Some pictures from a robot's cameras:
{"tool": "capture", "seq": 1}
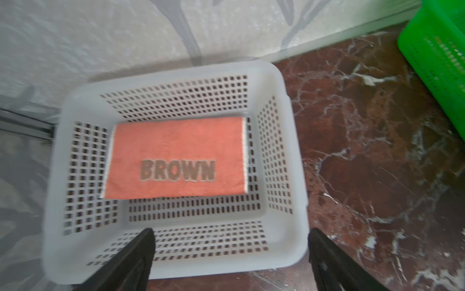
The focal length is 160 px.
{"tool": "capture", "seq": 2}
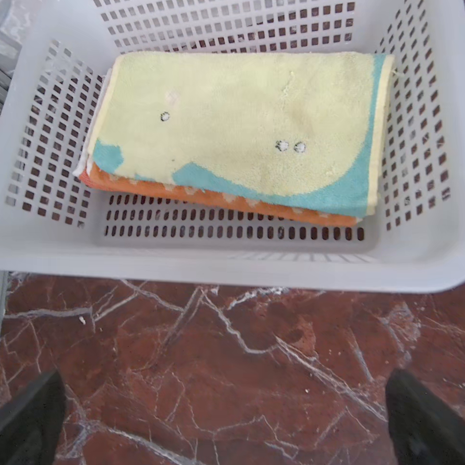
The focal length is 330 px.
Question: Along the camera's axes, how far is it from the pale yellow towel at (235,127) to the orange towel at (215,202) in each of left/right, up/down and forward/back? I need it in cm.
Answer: 1.7 to the left, 6.2 down and 0.9 forward

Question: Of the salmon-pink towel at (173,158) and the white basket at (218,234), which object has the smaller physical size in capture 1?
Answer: salmon-pink towel

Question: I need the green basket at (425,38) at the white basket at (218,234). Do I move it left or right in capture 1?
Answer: left

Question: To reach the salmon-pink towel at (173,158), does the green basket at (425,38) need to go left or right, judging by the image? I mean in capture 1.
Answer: left

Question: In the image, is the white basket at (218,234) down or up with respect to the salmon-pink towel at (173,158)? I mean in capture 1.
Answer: down

